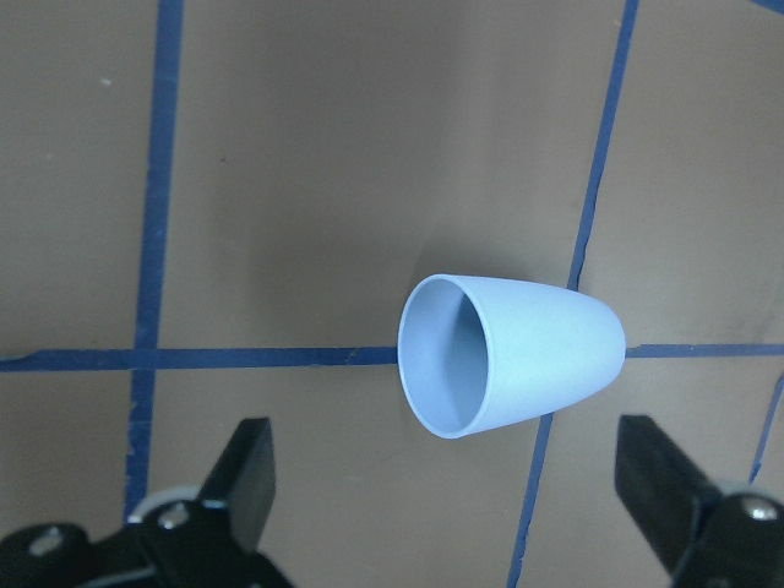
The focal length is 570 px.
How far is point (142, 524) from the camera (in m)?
0.10
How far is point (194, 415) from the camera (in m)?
0.28
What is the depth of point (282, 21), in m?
0.25
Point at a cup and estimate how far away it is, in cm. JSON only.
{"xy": [496, 352], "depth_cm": 24.7}
